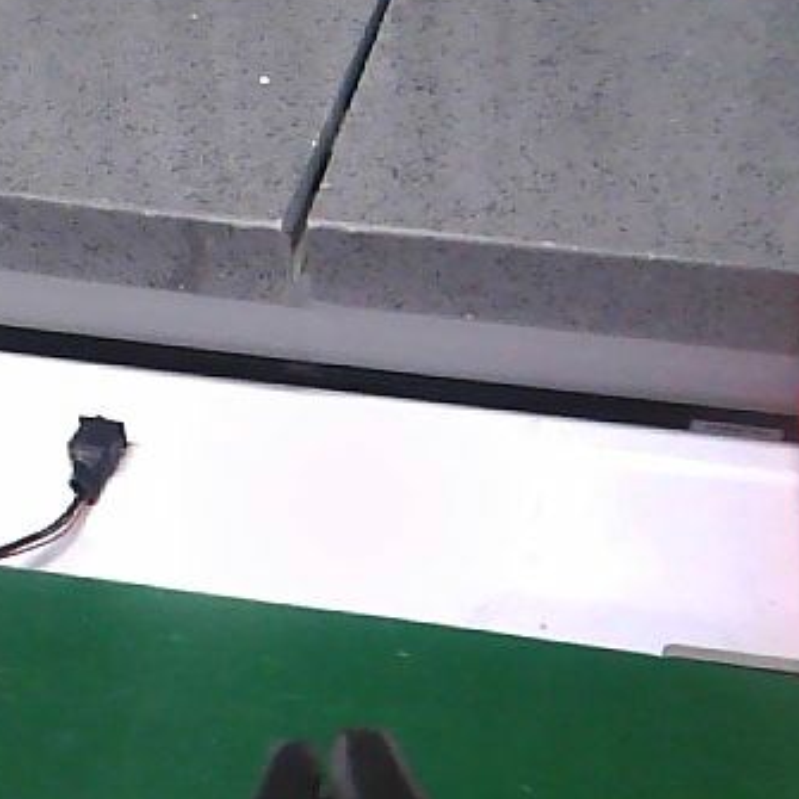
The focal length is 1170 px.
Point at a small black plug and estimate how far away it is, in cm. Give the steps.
Location: (96, 451)
Opposite edges: (77, 492), (109, 420)
Apparent size = sqrt((109 - 77)**2 + (492 - 420)**2) = 79 px
True size ~ 3.6 cm
Depth = focal length * true size / apparent size = 1170 * 3.6 / 79 = 53.3 cm
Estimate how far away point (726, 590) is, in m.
0.460
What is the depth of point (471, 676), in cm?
35.4
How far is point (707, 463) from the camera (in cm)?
50.6
